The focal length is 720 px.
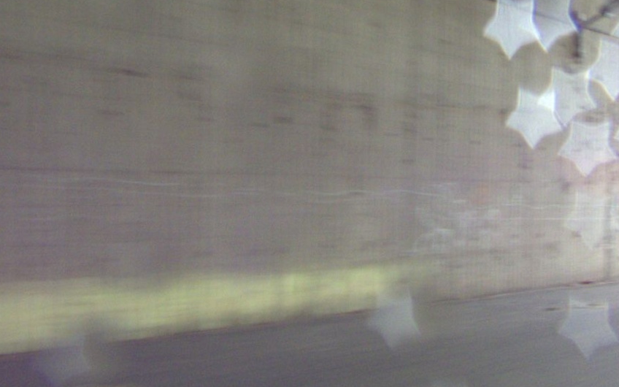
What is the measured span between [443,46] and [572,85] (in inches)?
117

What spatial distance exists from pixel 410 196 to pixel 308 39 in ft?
7.36

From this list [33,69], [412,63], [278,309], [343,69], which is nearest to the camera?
[33,69]

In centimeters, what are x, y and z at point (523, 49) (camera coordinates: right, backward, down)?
(297, -1003, -193)

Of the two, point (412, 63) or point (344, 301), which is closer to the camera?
point (344, 301)

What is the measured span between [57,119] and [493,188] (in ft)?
19.1

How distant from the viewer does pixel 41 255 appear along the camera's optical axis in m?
5.90

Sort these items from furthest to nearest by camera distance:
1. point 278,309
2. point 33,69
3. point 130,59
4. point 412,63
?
1. point 412,63
2. point 278,309
3. point 130,59
4. point 33,69

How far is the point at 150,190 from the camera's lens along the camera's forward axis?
6.50m

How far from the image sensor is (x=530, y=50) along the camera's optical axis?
1016cm

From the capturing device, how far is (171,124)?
6622mm

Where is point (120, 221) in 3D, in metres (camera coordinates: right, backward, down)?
(-1.63, -6.30, 0.23)

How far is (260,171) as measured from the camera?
7227 millimetres

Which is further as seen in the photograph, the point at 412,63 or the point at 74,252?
the point at 412,63

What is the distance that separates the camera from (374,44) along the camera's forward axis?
8.20 metres

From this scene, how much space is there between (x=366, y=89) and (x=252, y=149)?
5.53 ft

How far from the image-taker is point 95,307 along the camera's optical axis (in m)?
6.20

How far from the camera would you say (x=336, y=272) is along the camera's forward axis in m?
7.90

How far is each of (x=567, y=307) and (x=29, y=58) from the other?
6.51 m

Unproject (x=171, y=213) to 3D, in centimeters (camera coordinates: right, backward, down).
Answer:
(-125, -663, 17)

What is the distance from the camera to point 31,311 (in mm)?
5847

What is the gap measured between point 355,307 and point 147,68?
3413 millimetres
